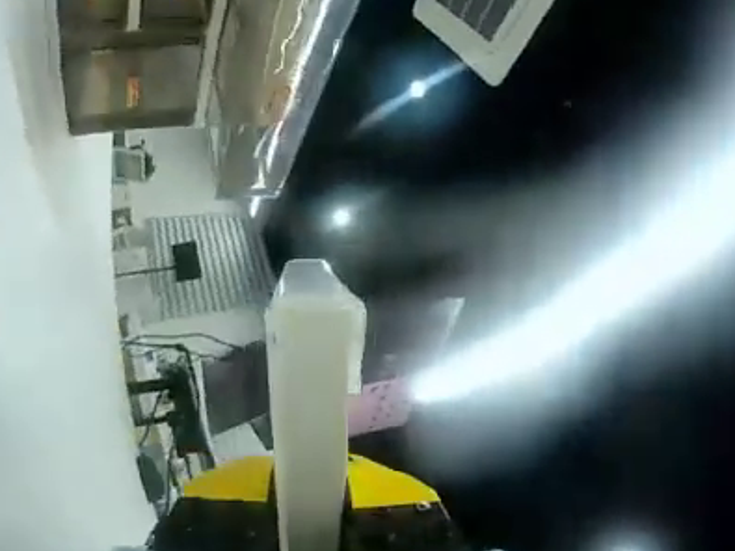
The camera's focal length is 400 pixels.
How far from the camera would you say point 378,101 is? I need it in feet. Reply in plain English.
Point 378,101 sits about 10.6 feet away.
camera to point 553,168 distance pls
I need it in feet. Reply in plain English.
That's 6.8 feet.
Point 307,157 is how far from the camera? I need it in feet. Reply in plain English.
It's roughly 14.3 feet from the lens.
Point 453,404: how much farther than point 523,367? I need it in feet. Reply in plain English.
Around 1.9 feet deeper.
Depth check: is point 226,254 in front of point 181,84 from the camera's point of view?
no
